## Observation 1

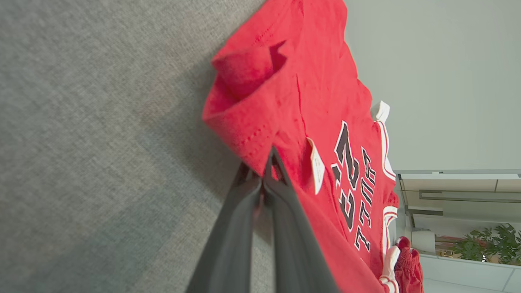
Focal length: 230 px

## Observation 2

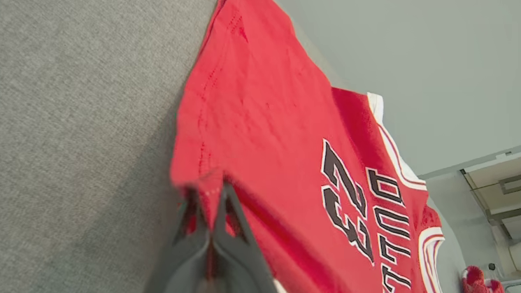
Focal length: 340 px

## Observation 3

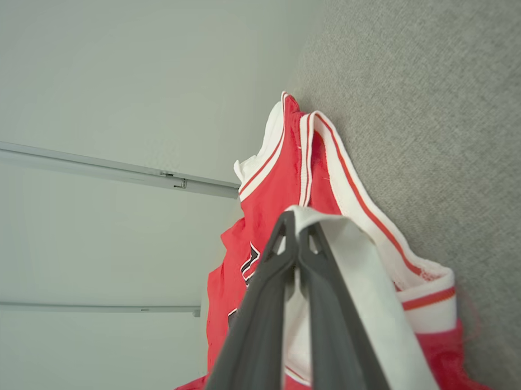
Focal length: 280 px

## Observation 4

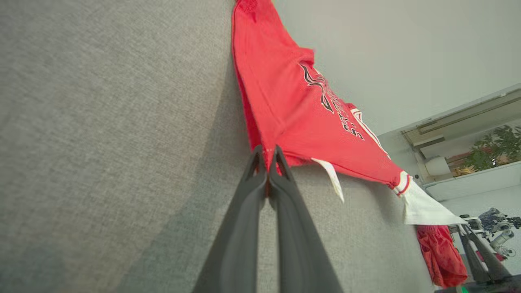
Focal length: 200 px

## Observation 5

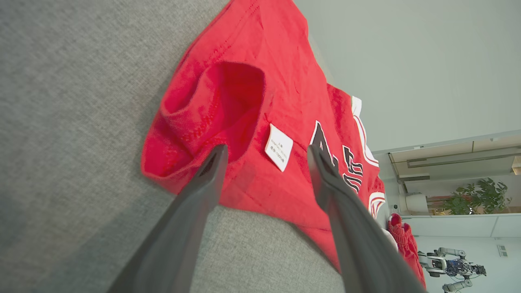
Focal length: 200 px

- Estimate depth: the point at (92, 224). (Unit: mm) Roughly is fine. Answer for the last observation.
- 77 millimeters
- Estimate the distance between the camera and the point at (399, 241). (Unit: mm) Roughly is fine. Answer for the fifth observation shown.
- 415 millimeters
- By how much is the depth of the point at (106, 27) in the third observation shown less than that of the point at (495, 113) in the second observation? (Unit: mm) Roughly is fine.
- 317 millimeters
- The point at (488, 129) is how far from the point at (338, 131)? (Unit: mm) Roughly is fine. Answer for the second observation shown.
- 686 millimeters
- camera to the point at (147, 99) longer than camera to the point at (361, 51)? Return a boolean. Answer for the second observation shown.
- false
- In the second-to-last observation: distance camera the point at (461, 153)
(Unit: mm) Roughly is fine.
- 3420 millimeters
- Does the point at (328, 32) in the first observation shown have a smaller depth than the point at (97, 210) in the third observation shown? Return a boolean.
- true
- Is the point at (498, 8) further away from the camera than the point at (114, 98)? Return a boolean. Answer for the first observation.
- true
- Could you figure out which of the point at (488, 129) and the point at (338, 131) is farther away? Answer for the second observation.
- the point at (488, 129)
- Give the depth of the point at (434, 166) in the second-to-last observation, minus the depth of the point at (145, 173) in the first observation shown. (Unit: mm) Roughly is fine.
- 3347 millimeters
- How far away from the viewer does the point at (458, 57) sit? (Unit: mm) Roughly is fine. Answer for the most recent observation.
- 527 millimeters
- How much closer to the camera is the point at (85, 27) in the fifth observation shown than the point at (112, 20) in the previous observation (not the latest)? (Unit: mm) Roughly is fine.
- 34 millimeters
